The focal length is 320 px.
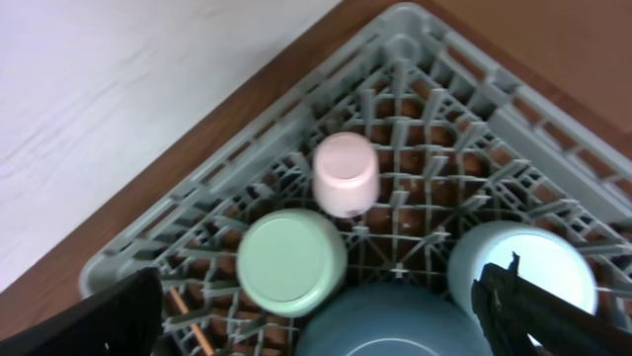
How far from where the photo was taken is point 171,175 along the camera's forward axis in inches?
18.77

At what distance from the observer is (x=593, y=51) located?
0.402 m

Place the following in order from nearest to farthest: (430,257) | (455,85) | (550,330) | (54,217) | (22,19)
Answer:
(550,330) < (22,19) < (430,257) < (455,85) < (54,217)

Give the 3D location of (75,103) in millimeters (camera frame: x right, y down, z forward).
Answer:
(-259, -80, 346)

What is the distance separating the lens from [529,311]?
0.070 meters

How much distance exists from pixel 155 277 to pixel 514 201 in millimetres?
393

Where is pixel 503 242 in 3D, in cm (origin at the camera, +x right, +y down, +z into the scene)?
(17.1, 6.0, 28.7)

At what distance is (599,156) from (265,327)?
15.37 inches

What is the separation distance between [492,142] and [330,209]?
0.722 feet

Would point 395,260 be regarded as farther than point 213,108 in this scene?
No

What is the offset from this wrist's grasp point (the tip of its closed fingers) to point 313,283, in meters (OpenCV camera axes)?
(0.001, 0.067, 0.210)

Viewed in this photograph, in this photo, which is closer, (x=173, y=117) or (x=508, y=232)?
(x=508, y=232)

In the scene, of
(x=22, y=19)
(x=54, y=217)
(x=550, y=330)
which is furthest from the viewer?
(x=54, y=217)

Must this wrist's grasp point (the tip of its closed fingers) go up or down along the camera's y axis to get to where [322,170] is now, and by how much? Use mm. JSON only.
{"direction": "up", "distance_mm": 40}

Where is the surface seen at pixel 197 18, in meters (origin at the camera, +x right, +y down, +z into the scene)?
(-0.135, -0.184, 0.370)

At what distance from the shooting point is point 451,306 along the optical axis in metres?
0.299

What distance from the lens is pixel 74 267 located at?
462mm

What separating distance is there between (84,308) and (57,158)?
1.327 ft

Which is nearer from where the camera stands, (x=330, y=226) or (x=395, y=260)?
(x=330, y=226)

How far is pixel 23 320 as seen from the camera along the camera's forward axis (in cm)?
45.4

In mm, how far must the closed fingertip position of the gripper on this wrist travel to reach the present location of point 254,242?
241

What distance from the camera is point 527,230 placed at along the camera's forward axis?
0.942 feet

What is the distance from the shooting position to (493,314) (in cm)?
8.2

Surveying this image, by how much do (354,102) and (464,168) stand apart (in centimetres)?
16.8

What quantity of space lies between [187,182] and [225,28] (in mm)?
203

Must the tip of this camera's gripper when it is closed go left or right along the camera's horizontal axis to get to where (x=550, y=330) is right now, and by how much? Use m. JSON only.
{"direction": "right", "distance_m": 0.048}

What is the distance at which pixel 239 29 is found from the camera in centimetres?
42.0
